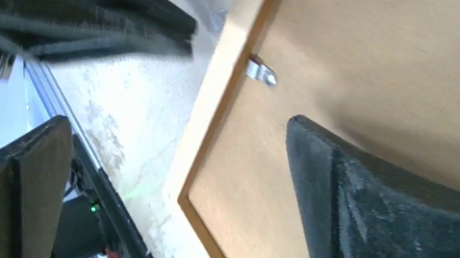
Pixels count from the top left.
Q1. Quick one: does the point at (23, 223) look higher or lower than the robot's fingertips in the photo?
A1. In the photo, the point at (23, 223) appears lower than the robot's fingertips.

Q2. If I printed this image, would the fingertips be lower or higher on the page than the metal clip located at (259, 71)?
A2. In the image, the fingertips appear lower than the metal clip located at (259, 71).

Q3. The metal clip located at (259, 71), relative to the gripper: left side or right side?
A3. I'm going with right.

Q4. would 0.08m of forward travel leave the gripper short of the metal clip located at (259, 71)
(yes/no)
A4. no

